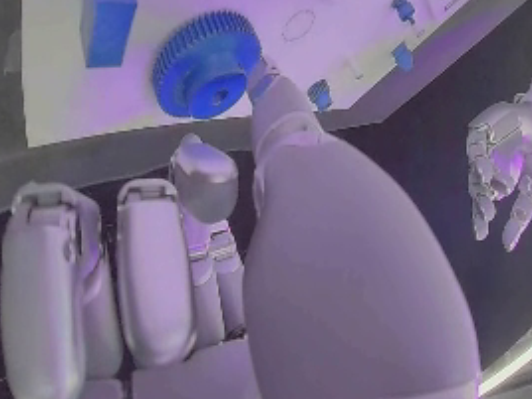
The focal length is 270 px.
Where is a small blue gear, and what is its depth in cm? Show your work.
Position in the image: (201, 68)
Endpoints: (163, 109), (248, 24)
Size in pixels = √((248 − 163)² + (109 − 24)²) = 120 px
True size ≈ 5.6 cm
Distance = focal length × true size / size in pixels = 270 × 5.6 / 120 = 12.6 cm
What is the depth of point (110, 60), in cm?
7.2
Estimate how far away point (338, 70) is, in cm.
26.4
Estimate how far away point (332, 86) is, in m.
0.293
